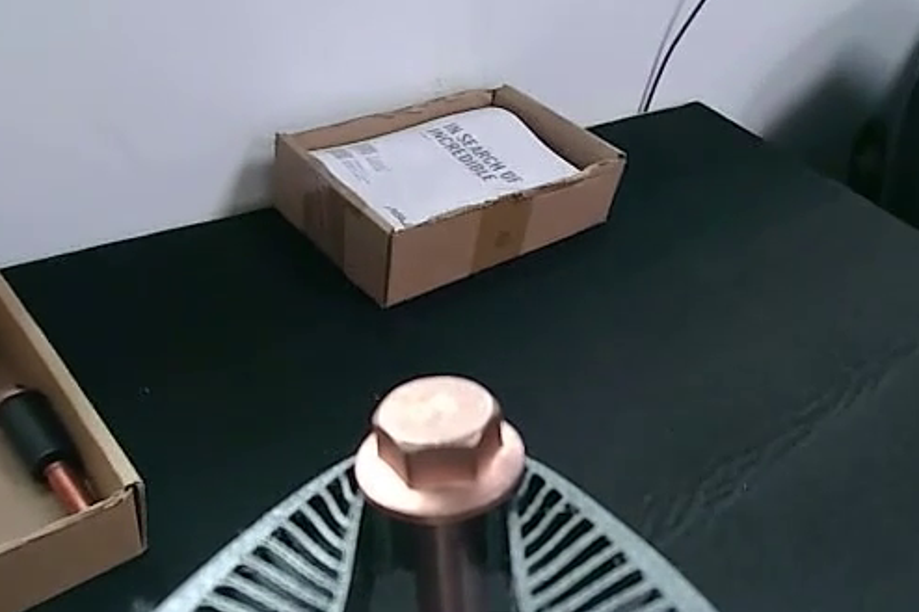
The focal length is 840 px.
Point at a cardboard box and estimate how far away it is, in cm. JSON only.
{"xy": [402, 263], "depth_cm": 42.9}
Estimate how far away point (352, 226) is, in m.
0.43
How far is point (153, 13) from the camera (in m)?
0.40
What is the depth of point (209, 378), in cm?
39.5
